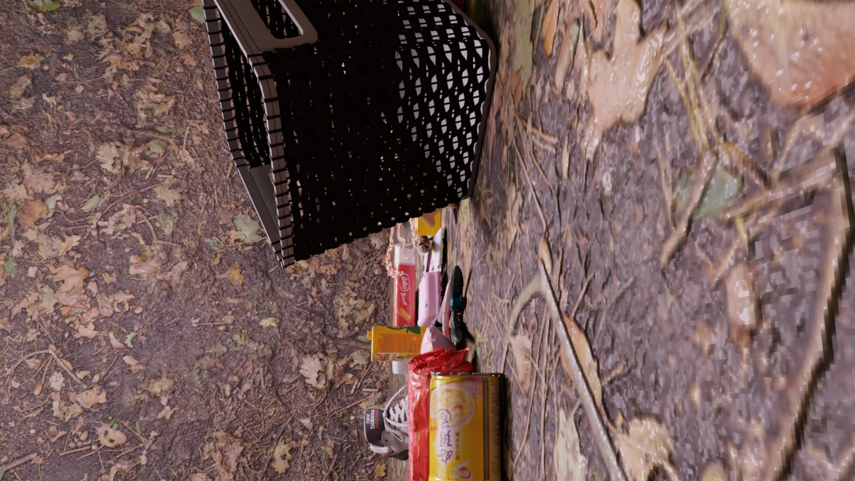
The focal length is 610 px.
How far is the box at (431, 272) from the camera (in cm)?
105.2
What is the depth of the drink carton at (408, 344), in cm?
92.8
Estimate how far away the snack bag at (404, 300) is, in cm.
107.3
